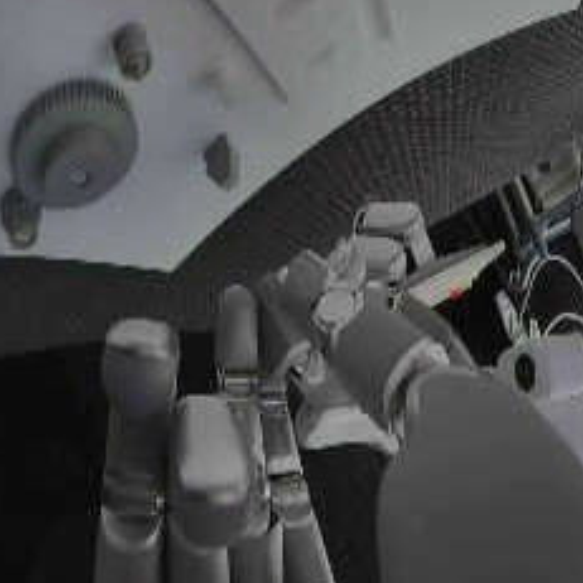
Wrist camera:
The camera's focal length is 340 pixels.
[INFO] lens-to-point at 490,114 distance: 0.31 m.
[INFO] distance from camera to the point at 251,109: 0.20 m.
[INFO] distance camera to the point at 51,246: 0.20 m.
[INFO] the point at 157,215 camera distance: 0.24 m.
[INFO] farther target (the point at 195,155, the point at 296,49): The point at 195,155.
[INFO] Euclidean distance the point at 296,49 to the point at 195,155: 0.08 m.
